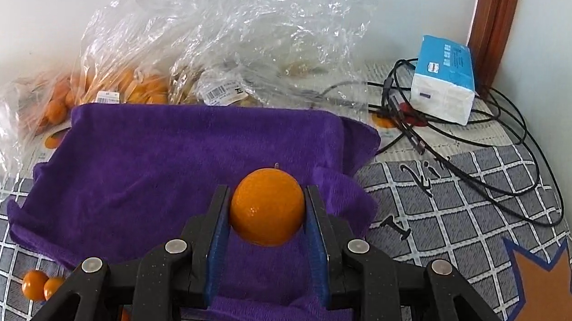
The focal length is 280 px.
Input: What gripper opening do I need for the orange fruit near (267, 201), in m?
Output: 0.029 m.
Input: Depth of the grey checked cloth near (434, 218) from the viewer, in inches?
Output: 8.8 in.
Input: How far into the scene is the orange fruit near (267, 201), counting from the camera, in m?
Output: 0.102 m.
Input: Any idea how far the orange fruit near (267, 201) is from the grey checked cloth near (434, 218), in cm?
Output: 21.2 cm.
